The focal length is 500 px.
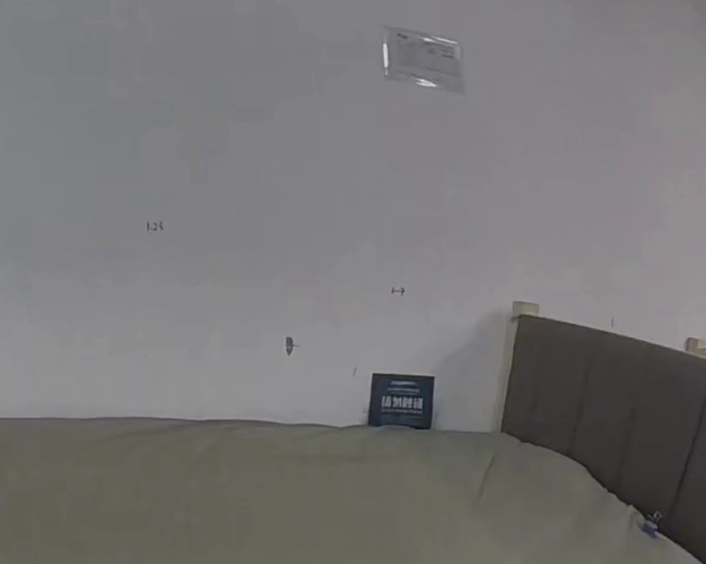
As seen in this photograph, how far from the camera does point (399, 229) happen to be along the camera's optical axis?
130.4 cm

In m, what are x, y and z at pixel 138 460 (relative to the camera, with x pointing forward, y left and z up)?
(0.791, 0.383, -0.314)

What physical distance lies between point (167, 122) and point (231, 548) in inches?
39.44

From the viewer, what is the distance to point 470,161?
1.36m

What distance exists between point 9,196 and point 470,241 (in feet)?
3.90

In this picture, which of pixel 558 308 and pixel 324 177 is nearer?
pixel 324 177

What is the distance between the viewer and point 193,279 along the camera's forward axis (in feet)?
3.83

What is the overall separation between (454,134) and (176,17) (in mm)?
766

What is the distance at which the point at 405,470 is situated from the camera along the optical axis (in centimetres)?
89.6

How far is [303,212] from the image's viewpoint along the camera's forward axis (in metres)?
1.24

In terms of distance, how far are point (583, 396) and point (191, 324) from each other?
90.5 centimetres

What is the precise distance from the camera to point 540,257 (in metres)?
1.42

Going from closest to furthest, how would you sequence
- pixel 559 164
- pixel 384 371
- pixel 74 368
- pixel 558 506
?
pixel 558 506, pixel 74 368, pixel 384 371, pixel 559 164

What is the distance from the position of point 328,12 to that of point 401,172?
1.546ft

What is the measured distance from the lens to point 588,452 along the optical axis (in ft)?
3.01

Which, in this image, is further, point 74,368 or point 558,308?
point 558,308

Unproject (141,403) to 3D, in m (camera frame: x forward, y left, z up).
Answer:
(1.124, 0.519, -0.290)

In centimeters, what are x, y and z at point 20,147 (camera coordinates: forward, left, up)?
(105.4, 78.5, 39.7)

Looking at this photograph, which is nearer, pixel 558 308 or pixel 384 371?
pixel 384 371

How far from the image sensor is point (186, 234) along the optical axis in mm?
1162

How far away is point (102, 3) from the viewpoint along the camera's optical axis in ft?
3.64

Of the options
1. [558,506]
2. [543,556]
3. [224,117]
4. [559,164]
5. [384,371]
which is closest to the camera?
[543,556]

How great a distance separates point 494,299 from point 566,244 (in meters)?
0.30
